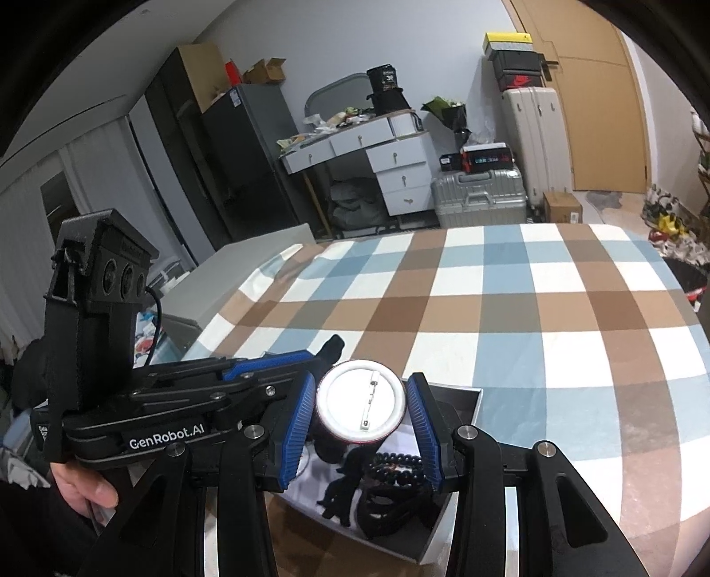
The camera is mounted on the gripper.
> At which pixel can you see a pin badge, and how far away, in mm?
(360, 408), 114 millimeters
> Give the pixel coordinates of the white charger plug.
no white charger plug in view
